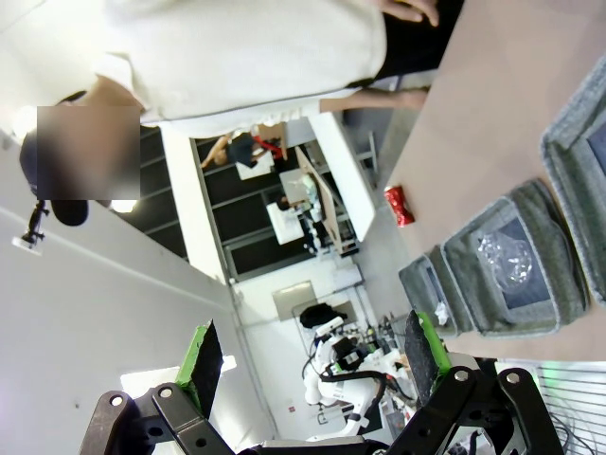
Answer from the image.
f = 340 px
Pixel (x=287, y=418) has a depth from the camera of 17 feet.
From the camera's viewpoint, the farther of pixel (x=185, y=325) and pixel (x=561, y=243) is pixel (x=185, y=325).
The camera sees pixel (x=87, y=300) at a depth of 7 feet.
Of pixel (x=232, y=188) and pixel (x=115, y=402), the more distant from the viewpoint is pixel (x=232, y=188).
